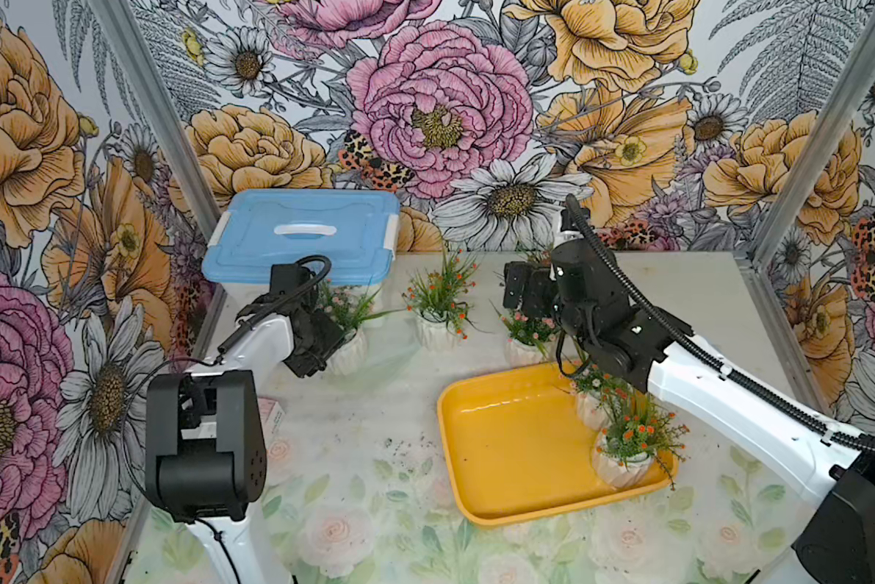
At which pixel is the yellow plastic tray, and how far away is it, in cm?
(516, 446), 94.7 cm
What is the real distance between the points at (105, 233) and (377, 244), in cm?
42.0
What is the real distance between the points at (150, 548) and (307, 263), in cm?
49.1
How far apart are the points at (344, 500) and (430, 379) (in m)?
0.257
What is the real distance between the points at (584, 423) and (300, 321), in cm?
50.8
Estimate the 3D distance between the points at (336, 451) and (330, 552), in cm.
16.3
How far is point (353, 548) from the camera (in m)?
0.846
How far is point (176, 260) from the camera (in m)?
1.072
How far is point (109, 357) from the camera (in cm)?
86.9
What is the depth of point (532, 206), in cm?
119.2
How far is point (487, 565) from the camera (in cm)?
83.1
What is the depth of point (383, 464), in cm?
93.1
